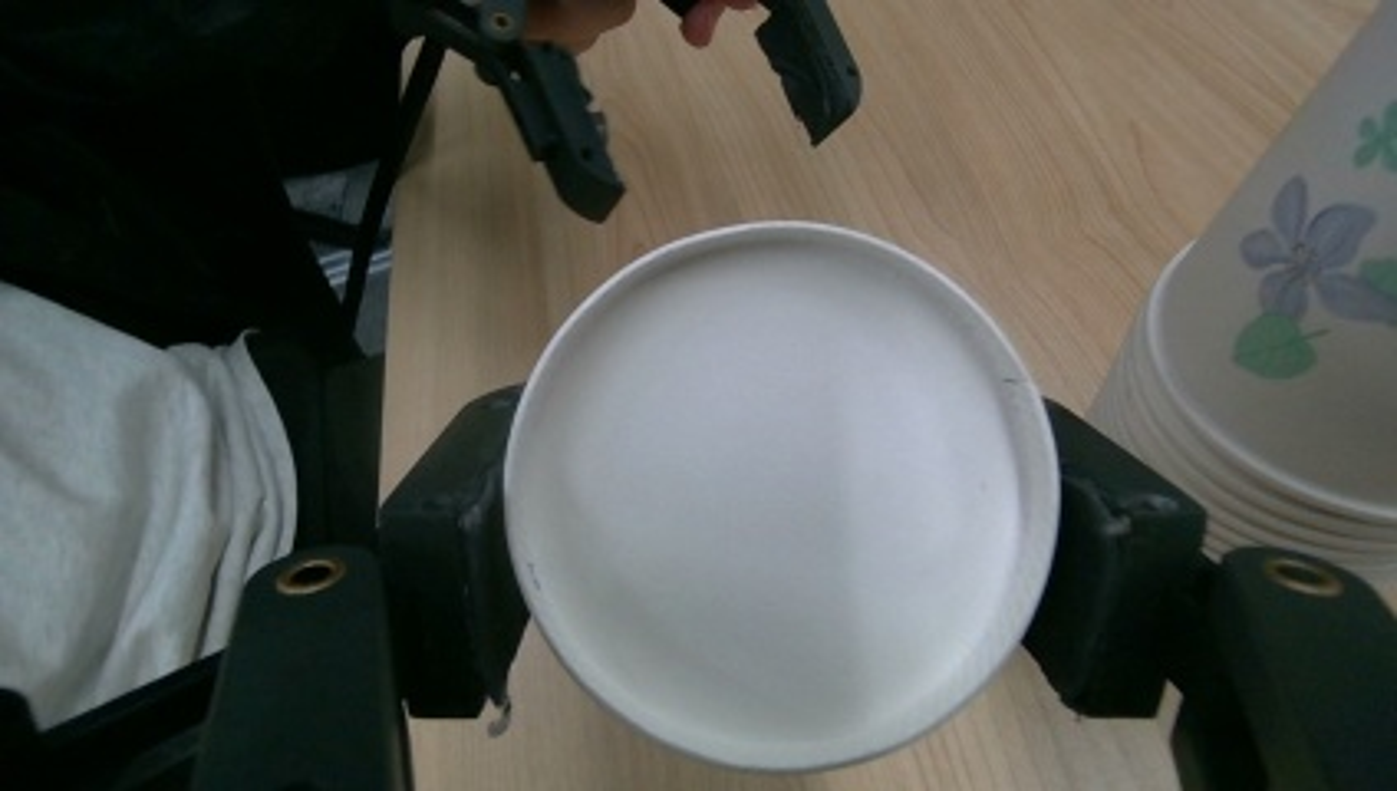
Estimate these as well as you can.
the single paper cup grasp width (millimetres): 55
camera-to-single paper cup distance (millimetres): 76
